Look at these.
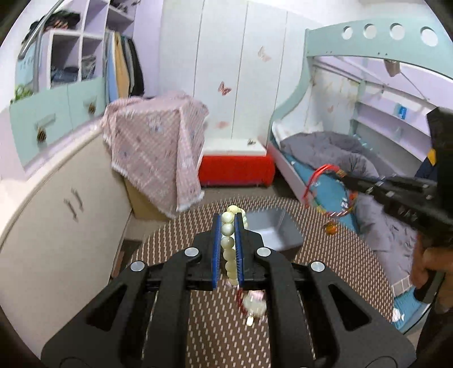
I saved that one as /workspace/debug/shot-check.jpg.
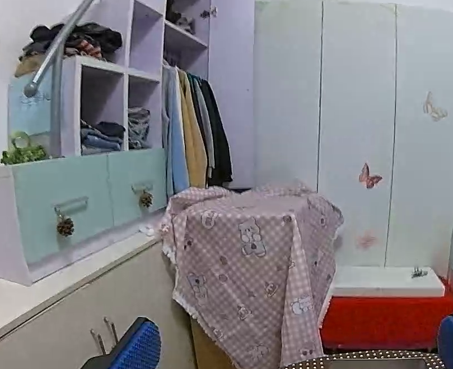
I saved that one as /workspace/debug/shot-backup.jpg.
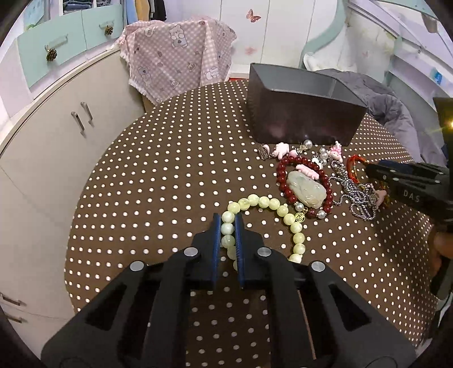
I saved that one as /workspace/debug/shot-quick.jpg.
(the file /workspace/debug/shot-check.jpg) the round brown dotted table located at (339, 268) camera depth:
0.28 m.
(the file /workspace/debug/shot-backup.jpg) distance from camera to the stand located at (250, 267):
1.16 m.
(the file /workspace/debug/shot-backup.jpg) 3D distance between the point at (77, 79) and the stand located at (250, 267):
0.83 m.
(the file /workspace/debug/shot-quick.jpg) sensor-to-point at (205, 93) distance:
0.27 m.
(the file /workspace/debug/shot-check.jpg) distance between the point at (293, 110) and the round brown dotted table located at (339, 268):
1.66 m.
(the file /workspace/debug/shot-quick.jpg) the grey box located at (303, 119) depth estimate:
0.17 m.
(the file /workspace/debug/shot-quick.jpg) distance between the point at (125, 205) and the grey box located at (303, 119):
0.20 m.
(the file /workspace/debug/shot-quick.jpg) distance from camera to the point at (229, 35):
1.00 m.
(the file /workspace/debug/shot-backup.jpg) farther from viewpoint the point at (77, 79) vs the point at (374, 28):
The point at (374, 28).
